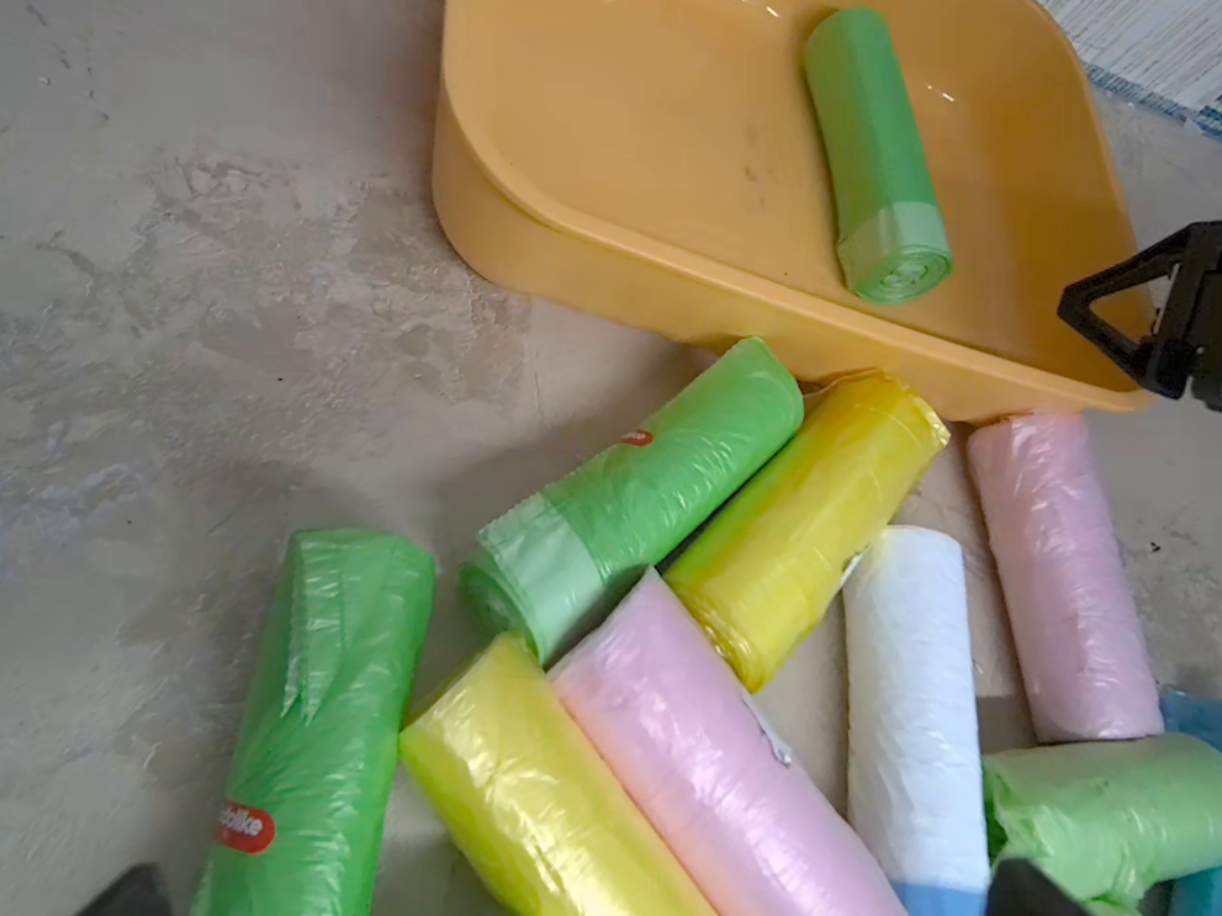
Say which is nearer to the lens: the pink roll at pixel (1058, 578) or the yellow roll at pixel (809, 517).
The yellow roll
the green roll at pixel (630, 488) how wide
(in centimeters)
3.9 cm
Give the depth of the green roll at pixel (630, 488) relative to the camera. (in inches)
10.6 in
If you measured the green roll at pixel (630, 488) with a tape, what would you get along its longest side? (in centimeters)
14.3 cm
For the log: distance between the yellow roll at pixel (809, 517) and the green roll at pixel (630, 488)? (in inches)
2.7 in
